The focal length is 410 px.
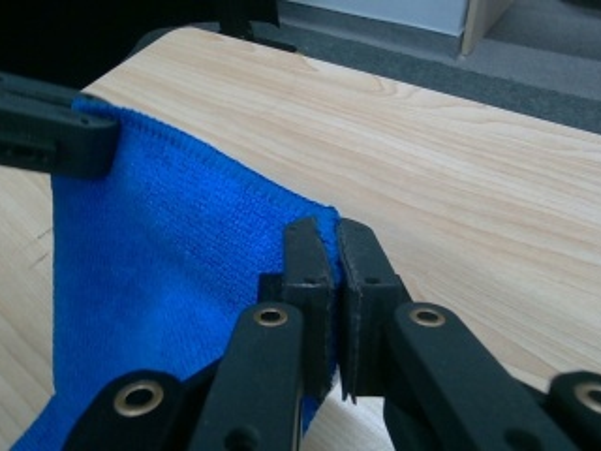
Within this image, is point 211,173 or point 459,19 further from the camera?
point 459,19

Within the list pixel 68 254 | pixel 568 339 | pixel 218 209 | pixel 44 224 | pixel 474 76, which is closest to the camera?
pixel 218 209

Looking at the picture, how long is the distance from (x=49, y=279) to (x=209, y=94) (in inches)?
8.51

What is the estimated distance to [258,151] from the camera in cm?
33.1

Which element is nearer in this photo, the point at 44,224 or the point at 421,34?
the point at 44,224

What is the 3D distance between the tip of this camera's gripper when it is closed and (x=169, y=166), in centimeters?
5.6

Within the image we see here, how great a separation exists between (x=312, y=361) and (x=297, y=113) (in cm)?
30.2

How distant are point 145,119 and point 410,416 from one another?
0.393ft

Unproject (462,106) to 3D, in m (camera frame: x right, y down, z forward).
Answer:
(0.131, -0.097, 0.333)

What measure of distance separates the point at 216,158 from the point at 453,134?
9.86 inches

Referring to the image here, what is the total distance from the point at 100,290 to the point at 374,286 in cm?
12.2

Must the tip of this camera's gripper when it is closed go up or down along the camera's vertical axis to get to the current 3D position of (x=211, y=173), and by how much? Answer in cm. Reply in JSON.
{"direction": "up", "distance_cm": 2.3}

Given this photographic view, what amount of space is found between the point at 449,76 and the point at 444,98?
3.593 feet

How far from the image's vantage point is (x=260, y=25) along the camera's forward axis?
1564mm

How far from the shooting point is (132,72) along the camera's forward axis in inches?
17.19

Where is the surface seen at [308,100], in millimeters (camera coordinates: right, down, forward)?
(7, -111, 364)

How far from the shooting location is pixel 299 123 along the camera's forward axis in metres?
0.347

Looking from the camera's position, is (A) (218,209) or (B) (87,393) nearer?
(A) (218,209)

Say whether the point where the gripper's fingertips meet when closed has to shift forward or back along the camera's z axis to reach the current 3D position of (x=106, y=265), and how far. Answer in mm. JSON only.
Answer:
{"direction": "forward", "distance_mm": 39}

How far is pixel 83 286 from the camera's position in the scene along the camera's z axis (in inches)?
6.21

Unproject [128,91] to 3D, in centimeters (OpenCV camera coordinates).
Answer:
(-17.7, -13.8, 41.3)

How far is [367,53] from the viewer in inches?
57.24

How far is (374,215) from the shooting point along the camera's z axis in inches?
10.88

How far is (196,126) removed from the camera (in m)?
0.362

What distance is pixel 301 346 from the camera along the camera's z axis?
6.3cm

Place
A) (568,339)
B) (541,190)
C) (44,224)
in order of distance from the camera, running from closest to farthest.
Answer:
(568,339) < (541,190) < (44,224)

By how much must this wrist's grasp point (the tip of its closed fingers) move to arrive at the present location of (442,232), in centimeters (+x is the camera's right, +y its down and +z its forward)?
(8.5, -0.4, 15.0)
